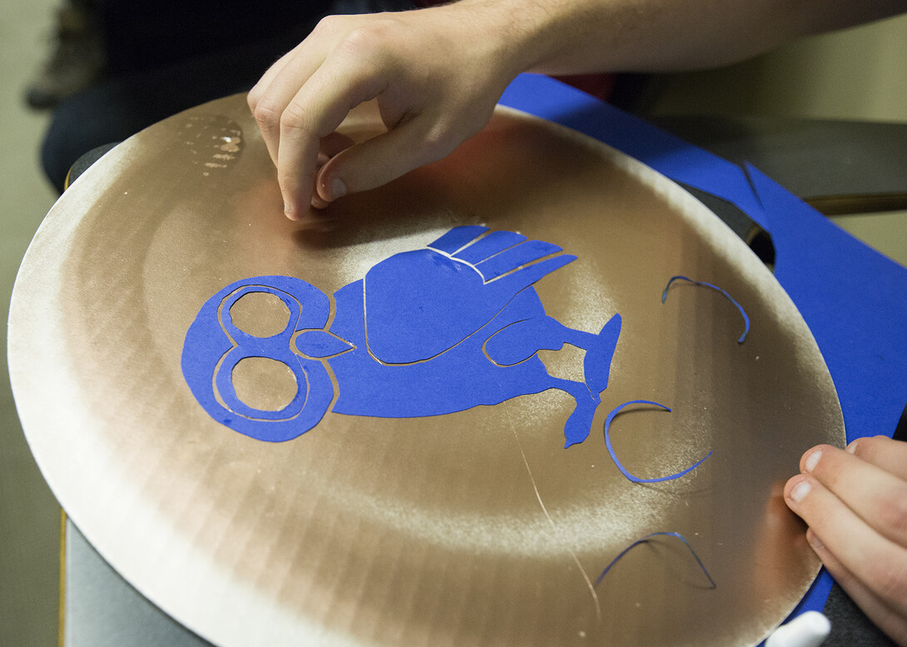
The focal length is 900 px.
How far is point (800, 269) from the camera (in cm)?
57.2
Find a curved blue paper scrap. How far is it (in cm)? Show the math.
Location: (648, 539)
Edges: (605, 566), (698, 555)
Apparent size = sqrt((698 - 605)^2 + (566 - 555)^2) = 94 px
Actual size: about 4.5 cm
Depth = focal length * actual size / apparent size = 900 * 4.5 / 94 = 43.1 cm
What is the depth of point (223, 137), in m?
0.559
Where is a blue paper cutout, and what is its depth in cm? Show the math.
Location: (403, 339)
Edges: (182, 364), (617, 316)
Apparent size = sqrt((617 - 182)^2 + (364 - 316)^2) = 438 px
Actual size: about 23.4 cm
Depth = focal length * actual size / apparent size = 900 * 23.4 / 438 = 48.1 cm
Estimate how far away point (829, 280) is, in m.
0.568
